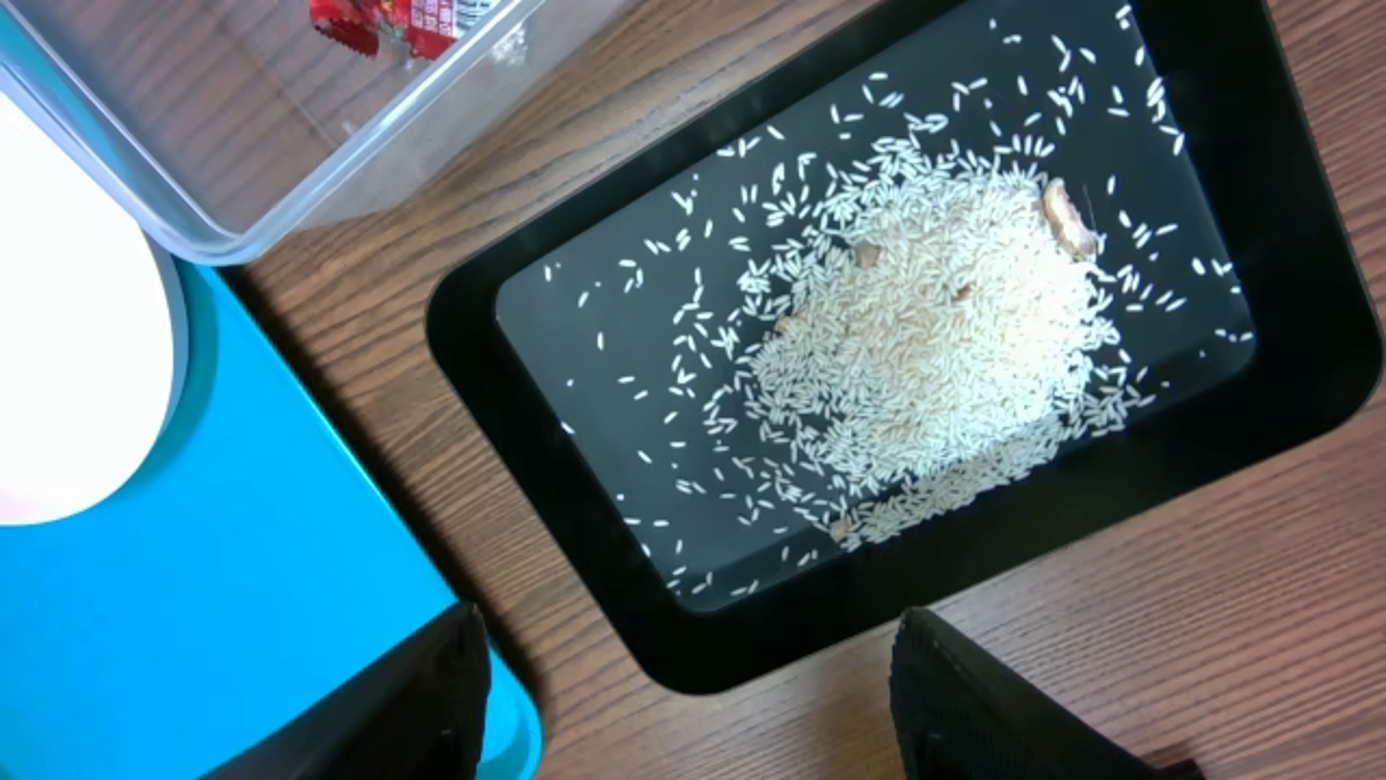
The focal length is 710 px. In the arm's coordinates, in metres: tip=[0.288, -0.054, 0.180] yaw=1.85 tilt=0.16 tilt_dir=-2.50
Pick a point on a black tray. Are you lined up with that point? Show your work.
Black tray: pixel (1267, 399)
Where the gripper would land: (716, 343)
Gap right in the picture ≈ 0.203 m
Gap up in the picture ≈ -0.014 m
Picture right, in the arm's axes = (cos(yaw), sin(yaw)) = (cos(1.85), sin(1.85)) = (-0.276, 0.961)
Picture up, in the arm's axes = (-sin(yaw), cos(yaw)) = (-0.961, -0.276)
Move = gap right · picture right + gap up · picture up = 0.203 · (-0.276, 0.961) + (-0.014) · (-0.961, -0.276) = (-0.043, 0.199) m
New position = tip + move = (0.288, -0.054) + (-0.043, 0.199) = (0.245, 0.145) m
Length of the move = √((-0.043)² + 0.199²) = 0.204 m
Lined up (within 0.02 m)? 0.204 ≥ 0.02, so no
